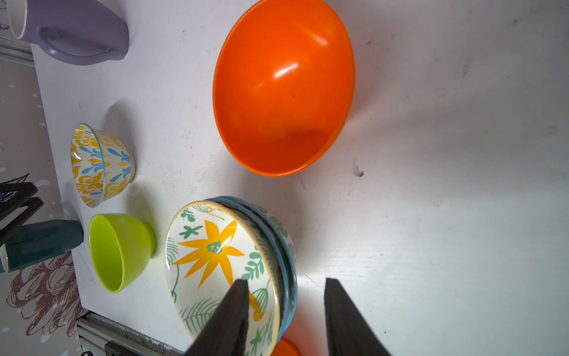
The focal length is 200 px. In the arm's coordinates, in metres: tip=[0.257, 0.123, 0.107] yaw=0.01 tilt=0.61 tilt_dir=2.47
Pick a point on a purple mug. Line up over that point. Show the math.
Purple mug: at (78, 31)
Spot straight below the gripper: (338, 226)
Gap right in the picture ≈ -0.327 m
Gap up in the picture ≈ 0.208 m
Picture right, in the arm's axes = (cos(yaw), sin(yaw)) = (cos(0.01), sin(0.01)) = (1.000, 0.010)
Picture up, in the arm's axes = (-sin(yaw), cos(yaw)) = (-0.010, 1.000)
Move = gap right × picture right + gap up × picture up = -0.327 × (1.000, 0.010) + 0.208 × (-0.010, 1.000) = (-0.329, 0.205) m
Goal = tip + move = (0.257, 0.123) + (-0.329, 0.205) = (-0.072, 0.328) m
Length of the move = √((-0.329)² + 0.205²) = 0.388 m
Lined up to begin with (within 0.02 m)? 0.388 ≥ 0.02, so no
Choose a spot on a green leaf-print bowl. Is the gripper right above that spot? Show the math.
Green leaf-print bowl: at (214, 251)
Spot straight below the gripper: (338, 226)
Gap right in the picture ≈ -0.112 m
Gap up in the picture ≈ -0.029 m
Picture right, in the arm's axes = (cos(yaw), sin(yaw)) = (cos(0.01), sin(0.01)) = (1.000, 0.010)
Picture up, in the arm's axes = (-sin(yaw), cos(yaw)) = (-0.010, 1.000)
Move = gap right × picture right + gap up × picture up = -0.112 × (1.000, 0.010) + (-0.029) × (-0.010, 1.000) = (-0.112, -0.030) m
Goal = tip + move = (0.257, 0.123) + (-0.112, -0.030) = (0.145, 0.093) m
Length of the move = √((-0.112)² + (-0.030)²) = 0.116 m
Lined up (within 0.02 m)? 0.116 ≥ 0.02, so no
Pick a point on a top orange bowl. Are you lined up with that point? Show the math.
Top orange bowl: at (285, 76)
Spot straight below the gripper: (338, 226)
Gap right in the picture ≈ -0.046 m
Gap up in the picture ≈ 0.125 m
Picture right, in the arm's axes = (cos(yaw), sin(yaw)) = (cos(0.01), sin(0.01)) = (1.000, 0.010)
Picture up, in the arm's axes = (-sin(yaw), cos(yaw)) = (-0.010, 1.000)
Move = gap right × picture right + gap up × picture up = -0.046 × (1.000, 0.010) + 0.125 × (-0.010, 1.000) = (-0.047, 0.125) m
Goal = tip + move = (0.257, 0.123) + (-0.047, 0.125) = (0.210, 0.248) m
Length of the move = √((-0.047)² + 0.125²) = 0.134 m
Lined up (within 0.02 m)? 0.134 ≥ 0.02, so no
